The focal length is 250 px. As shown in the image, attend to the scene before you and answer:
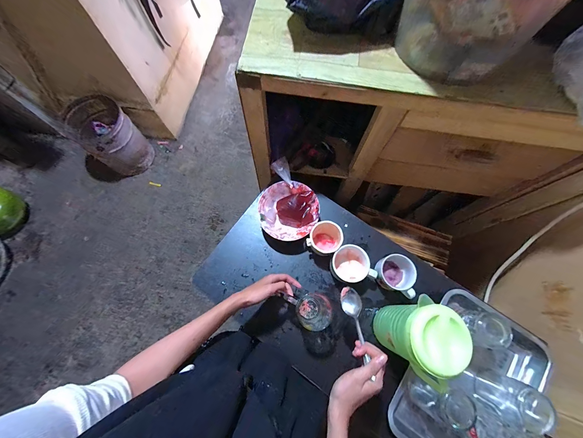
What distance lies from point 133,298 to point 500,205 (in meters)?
1.599

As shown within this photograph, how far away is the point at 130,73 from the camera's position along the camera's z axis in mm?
1222

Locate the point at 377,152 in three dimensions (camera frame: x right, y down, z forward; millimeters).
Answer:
(217, -169, 635)

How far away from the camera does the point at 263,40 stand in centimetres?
48.5

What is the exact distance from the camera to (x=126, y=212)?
1.414 m

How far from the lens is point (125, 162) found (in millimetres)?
1368

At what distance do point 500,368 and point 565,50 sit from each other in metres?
0.640

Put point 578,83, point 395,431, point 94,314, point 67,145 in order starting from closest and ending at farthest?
point 578,83, point 395,431, point 94,314, point 67,145

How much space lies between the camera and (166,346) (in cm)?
39.8

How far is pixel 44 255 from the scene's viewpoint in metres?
1.296

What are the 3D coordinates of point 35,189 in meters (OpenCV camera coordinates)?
(-1.448, -0.166, 1.418)

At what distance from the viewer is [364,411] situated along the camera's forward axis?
125.4cm

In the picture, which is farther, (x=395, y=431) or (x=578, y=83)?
(x=395, y=431)

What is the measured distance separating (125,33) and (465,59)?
1.416 meters

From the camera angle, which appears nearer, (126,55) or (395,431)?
(395,431)

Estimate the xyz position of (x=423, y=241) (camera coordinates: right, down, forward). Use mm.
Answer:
(400, 69, 761)

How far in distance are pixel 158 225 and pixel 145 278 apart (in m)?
0.292

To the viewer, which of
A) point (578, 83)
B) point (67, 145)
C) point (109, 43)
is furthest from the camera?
point (67, 145)

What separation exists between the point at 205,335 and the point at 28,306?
142.6cm

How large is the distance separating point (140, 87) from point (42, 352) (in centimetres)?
135.6

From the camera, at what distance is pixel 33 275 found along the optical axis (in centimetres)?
126.7

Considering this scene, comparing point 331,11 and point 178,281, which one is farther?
point 178,281

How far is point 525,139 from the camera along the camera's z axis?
0.512 m
